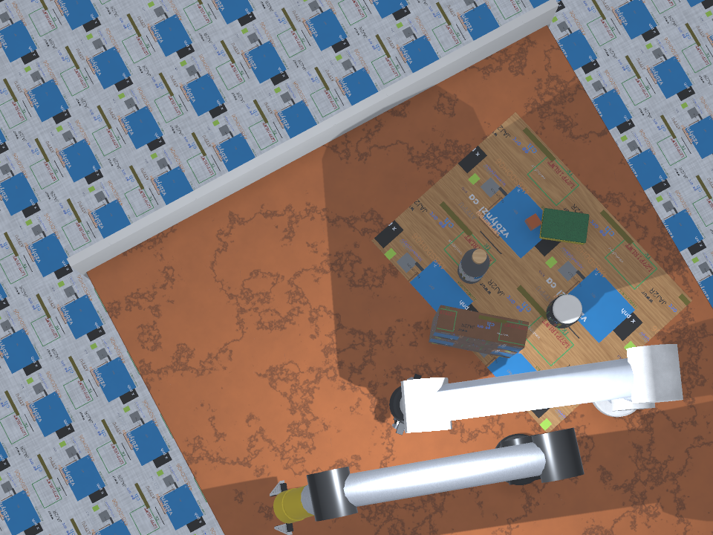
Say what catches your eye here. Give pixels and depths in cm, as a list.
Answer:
- bottle (473, 266): 303.9 cm
- jar (564, 311): 309.6 cm

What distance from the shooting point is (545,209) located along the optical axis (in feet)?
10.510

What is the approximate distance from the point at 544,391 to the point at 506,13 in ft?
5.955

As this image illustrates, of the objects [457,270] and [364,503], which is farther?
[457,270]

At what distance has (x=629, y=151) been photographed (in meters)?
4.066

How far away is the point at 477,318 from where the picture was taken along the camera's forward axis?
2903mm

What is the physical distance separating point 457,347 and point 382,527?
0.428 metres

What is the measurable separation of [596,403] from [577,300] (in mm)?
237

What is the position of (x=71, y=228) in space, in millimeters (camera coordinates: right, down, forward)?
(-806, -110, 4036)

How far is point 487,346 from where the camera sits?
9.901ft

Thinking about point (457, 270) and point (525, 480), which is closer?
point (525, 480)

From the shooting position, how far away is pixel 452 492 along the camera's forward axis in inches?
123.95

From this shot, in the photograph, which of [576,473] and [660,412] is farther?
[660,412]

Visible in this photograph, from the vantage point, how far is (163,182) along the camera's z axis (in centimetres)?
405.4

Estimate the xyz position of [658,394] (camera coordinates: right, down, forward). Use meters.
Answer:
(0.525, 0.222, 2.480)

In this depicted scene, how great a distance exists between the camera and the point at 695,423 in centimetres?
316.9

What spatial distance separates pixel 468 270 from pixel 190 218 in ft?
2.130

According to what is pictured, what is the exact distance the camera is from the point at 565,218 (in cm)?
320.1
